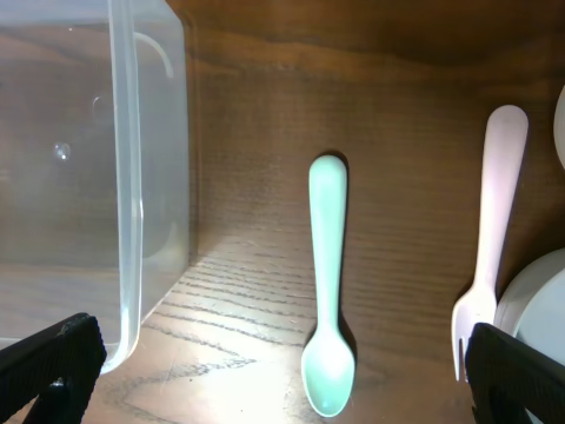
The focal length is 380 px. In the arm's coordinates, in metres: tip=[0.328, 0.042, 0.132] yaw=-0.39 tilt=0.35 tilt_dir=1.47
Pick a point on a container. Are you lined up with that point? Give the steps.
Container: at (48, 111)
Spot straight below the gripper: (304, 244)
Error right in the image ≈ -0.166 m
Error up in the image ≈ 0.084 m
Image right, in the arm's axes = (cos(yaw), sin(yaw)) = (cos(-0.39), sin(-0.39)) = (0.925, -0.380)
Image up, in the arm's axes = (-sin(yaw), cos(yaw)) = (0.380, 0.925)
Move = error right × image right + error up × image up = -0.166 × (0.925, -0.380) + 0.084 × (0.380, 0.925) = (-0.122, 0.141) m
New position = tip + move = (0.328, 0.042) + (-0.122, 0.141) = (0.206, 0.183) m
Distance to move = √((-0.122)² + 0.141²) = 0.186 m
Lined up (within 0.02 m)? 0.186 ≥ 0.02, so no
